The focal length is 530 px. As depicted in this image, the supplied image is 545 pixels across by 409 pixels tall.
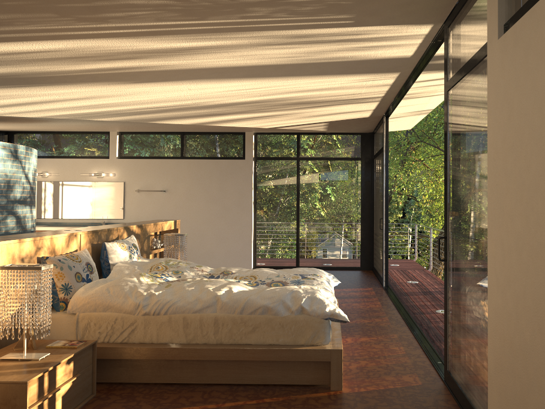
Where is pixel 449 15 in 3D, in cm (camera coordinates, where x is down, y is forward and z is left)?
(-125, 338, -117)

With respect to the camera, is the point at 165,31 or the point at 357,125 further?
the point at 357,125

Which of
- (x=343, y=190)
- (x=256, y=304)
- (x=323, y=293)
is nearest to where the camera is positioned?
(x=256, y=304)

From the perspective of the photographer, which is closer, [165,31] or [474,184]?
[474,184]

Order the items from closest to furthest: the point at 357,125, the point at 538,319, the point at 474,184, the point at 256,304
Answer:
1. the point at 538,319
2. the point at 474,184
3. the point at 256,304
4. the point at 357,125

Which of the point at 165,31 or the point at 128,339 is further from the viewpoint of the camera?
the point at 128,339

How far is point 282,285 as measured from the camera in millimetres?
4162

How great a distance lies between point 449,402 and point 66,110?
150 inches

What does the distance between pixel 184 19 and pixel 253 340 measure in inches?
81.5

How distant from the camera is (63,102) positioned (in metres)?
4.42

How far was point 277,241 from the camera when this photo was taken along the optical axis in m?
9.64

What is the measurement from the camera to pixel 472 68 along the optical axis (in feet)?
9.35

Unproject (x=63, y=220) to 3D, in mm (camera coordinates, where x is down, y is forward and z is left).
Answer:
(280, 9939, 3746)

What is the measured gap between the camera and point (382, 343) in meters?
4.57

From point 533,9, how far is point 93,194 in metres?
9.00

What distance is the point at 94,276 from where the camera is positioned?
165 inches

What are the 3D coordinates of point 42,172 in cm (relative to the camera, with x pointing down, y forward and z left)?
(-59, 997, 412)

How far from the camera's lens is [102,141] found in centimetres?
995

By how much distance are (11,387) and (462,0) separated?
3.22 metres

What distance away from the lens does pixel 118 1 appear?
8.56ft

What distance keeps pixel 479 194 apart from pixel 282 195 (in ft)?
22.8

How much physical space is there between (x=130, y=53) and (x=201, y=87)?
1166 mm
